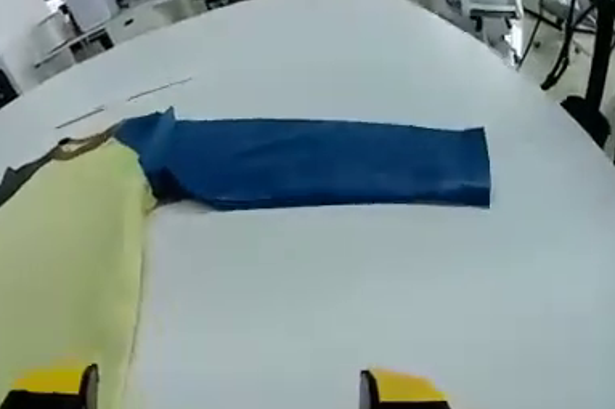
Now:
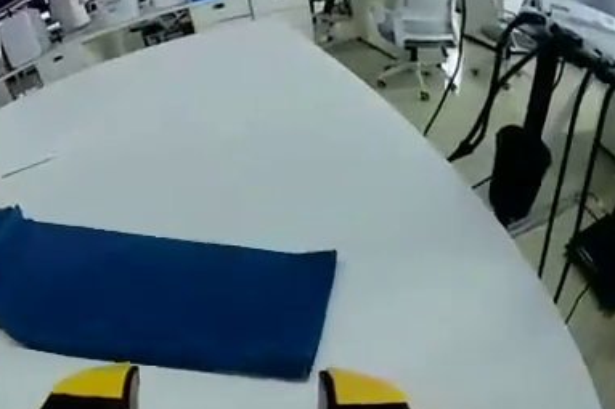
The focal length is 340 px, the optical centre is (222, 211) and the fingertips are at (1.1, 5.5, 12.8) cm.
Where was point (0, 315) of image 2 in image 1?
[189, 183]
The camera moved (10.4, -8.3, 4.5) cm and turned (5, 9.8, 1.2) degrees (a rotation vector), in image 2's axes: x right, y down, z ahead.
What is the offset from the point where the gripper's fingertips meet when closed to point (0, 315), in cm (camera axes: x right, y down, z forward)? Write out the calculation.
Same point in image 1: (189, 183)
Lens distortion: too large to triangulate
Estimated depth ≈ 23.8 cm
Right of the camera ≈ -19.2 cm
Down from the camera ≈ 9.0 cm
From the fingertips = (right, down, depth) - fingertips = (-19.2, 9.0, 23.8) - (1.1, 5.5, 12.8) = (-20.3, 3.5, 11.0) cm
Would closing now pinch that exact spot? no
